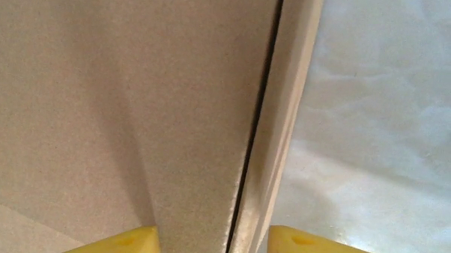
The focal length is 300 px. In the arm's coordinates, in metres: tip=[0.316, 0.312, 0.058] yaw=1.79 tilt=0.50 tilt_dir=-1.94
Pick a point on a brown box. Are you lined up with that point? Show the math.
Brown box: pixel (138, 71)
Where the gripper would land: (213, 240)
Offset right in the picture: about -0.018 m
Offset up in the picture: about 0.053 m
Picture right, in the arm's axes = (cos(yaw), sin(yaw)) = (cos(1.79), sin(1.79)) = (-0.217, 0.976)
Picture up, in the arm's axes = (-sin(yaw), cos(yaw)) = (-0.976, -0.217)
Move = offset right * picture right + offset up * picture up = -0.018 * (-0.217, 0.976) + 0.053 * (-0.976, -0.217) = (-0.048, -0.029) m
New position = tip + move = (0.316, 0.312) + (-0.048, -0.029) = (0.268, 0.283) m
Length of the move = sqrt((-0.048)^2 + (-0.029)^2) = 0.056 m
Lined up (within 0.02 m)? 0.056 >= 0.02, so no
